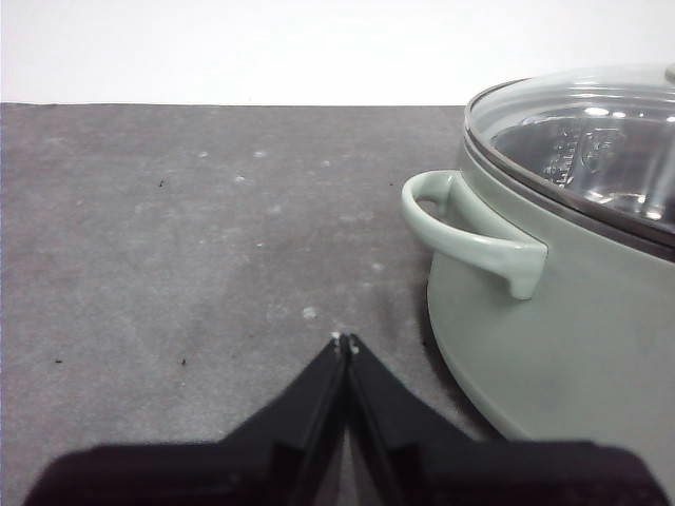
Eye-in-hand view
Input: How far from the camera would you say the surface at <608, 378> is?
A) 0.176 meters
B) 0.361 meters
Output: A
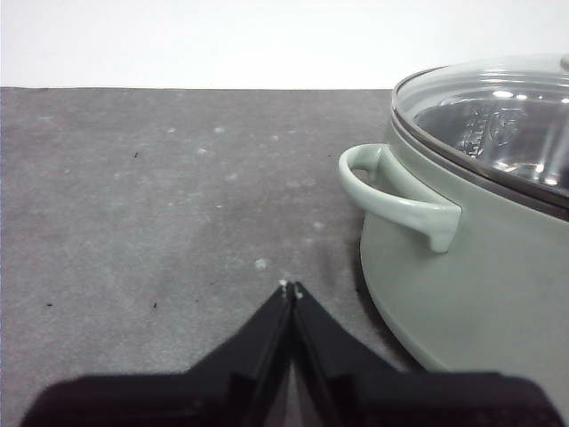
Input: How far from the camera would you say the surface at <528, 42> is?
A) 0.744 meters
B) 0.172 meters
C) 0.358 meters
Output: A
